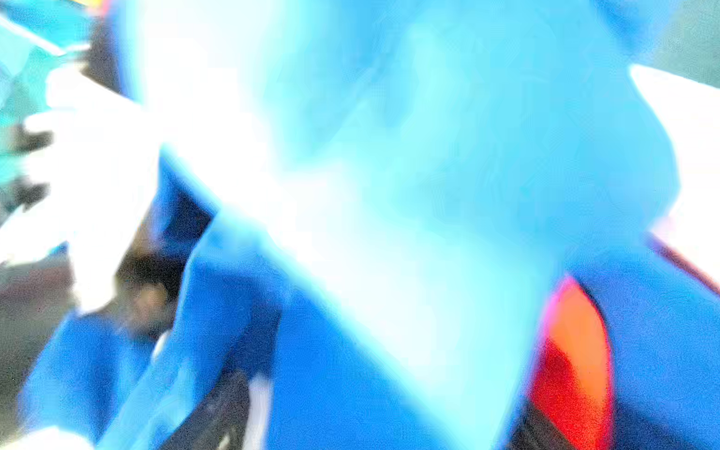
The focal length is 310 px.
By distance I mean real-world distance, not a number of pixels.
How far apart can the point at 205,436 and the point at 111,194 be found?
0.07 metres

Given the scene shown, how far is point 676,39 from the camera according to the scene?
17.5 centimetres

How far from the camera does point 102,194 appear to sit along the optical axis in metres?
0.09

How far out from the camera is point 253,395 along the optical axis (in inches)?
3.84

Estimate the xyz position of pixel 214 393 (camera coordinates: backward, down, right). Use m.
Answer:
(-0.083, 0.041, -0.038)

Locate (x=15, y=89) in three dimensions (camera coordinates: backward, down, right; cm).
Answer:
(-41.1, -17.2, -46.9)

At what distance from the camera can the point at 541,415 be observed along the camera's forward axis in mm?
76

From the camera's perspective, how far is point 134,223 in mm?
98

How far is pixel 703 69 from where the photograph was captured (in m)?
0.17

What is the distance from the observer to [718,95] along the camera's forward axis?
0.539 ft

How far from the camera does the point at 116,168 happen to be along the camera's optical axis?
89mm

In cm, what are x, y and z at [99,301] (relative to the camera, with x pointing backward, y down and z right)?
(-9.6, 2.2, -8.1)

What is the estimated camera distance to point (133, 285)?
0.10 m
